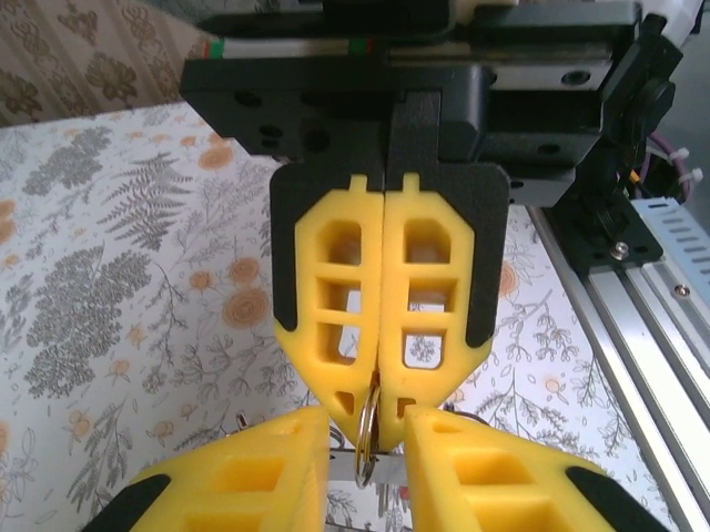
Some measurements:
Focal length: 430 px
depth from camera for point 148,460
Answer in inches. About 11.3 inches
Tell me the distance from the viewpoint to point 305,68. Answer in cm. About 9.6 centimeters
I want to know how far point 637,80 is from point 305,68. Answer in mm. About 276 millimeters
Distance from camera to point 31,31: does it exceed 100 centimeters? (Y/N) N
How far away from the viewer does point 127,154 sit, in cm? About 51.3 centimeters
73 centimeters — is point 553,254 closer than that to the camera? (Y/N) Y
